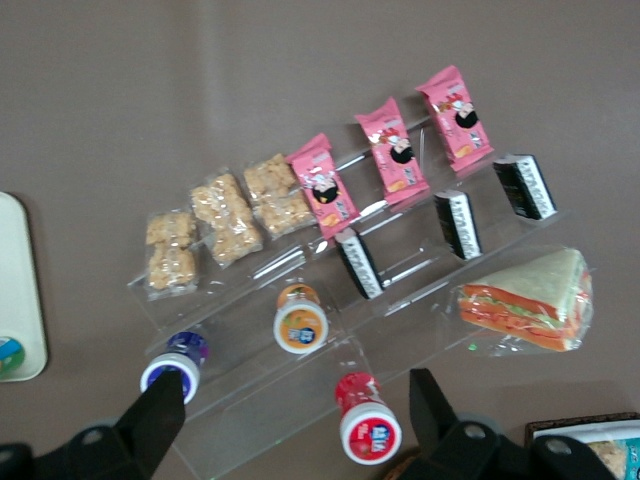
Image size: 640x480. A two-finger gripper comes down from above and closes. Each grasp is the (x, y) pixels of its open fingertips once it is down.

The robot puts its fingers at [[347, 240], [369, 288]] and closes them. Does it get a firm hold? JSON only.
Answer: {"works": false, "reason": "too_narrow"}

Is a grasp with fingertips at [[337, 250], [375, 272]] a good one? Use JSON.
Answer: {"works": false, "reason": "too_narrow"}

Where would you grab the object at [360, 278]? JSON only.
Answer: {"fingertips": [[336, 271], [376, 251]]}

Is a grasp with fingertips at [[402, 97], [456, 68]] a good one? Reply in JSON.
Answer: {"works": false, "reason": "off_balance"}

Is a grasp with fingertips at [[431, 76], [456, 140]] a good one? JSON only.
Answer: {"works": false, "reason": "finger_hits_object"}

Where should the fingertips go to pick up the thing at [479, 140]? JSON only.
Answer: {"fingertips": [[424, 142], [479, 114]]}

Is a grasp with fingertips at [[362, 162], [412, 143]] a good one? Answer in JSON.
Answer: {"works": true}

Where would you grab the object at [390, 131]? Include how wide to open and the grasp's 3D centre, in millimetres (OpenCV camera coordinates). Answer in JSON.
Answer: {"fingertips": [[359, 166], [417, 146]], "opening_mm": 83, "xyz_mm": [86, -113, 516]}

